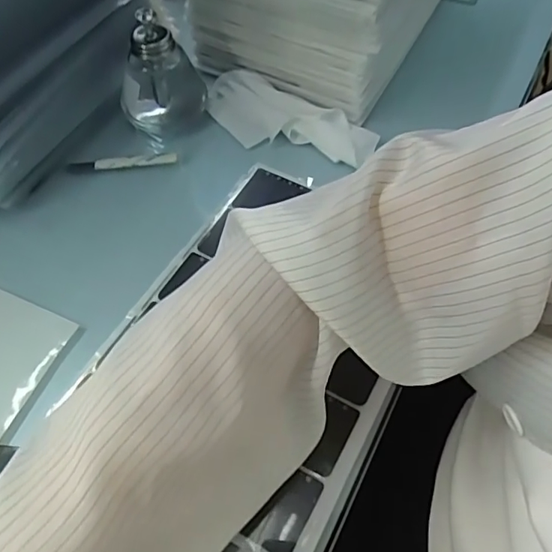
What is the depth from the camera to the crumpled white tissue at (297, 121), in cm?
50.6
